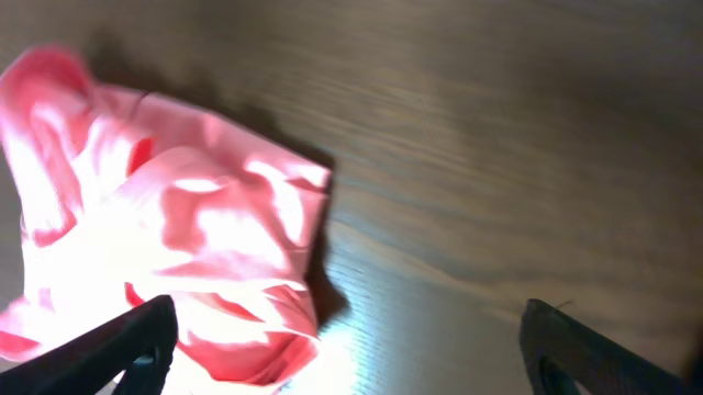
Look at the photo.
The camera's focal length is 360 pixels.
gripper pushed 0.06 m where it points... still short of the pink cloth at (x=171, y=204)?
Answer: yep
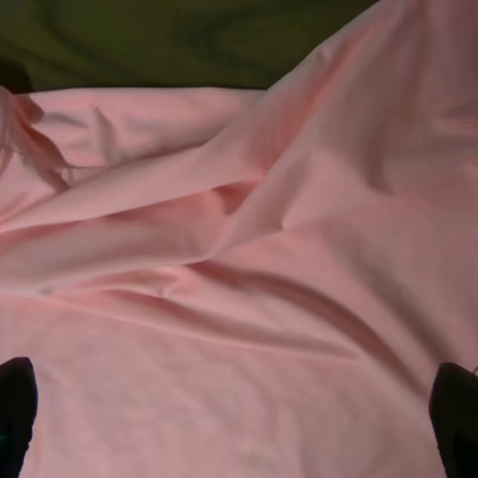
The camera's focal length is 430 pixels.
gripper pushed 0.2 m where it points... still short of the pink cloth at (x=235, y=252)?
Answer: nope
